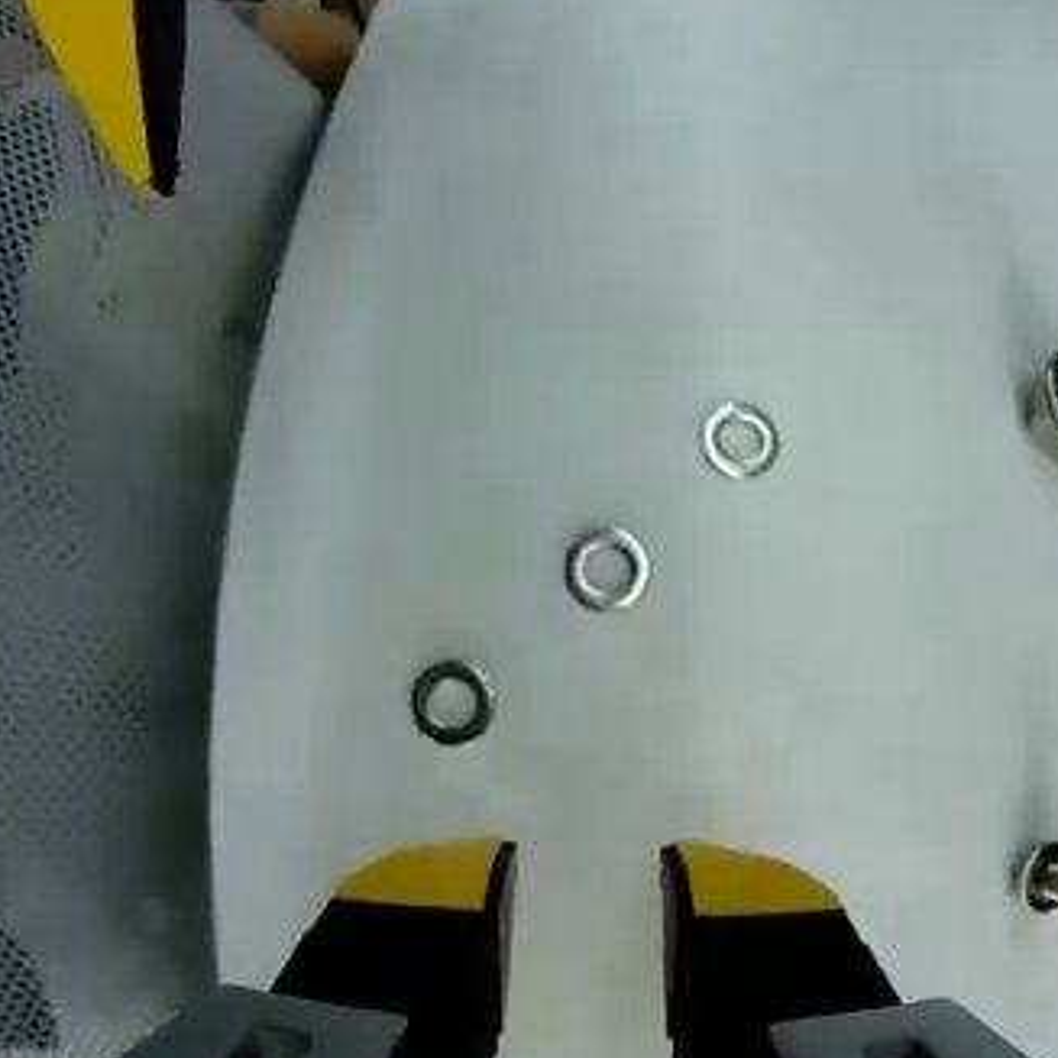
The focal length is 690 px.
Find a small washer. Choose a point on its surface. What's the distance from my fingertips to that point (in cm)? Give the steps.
Where the fingertips would meet: at (582, 859), depth ≈ 12.5 cm
Small washer: at (606, 545), depth ≈ 15.5 cm
Forward = object depth - fingertip depth = 15.5 - 12.5 = 3.0 cm
Right of the fingertips ≈ 0.6 cm
Down from the fingertips ≈ -6.2 cm
Total distance = sqrt(forward^2 + right^2 + down^2) = sqrt(3.0^2 + 0.6^2 + (-6.2)^2) = 6.9 cm
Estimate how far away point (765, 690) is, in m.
0.145
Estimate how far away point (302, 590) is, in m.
0.157
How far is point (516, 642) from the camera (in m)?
0.151
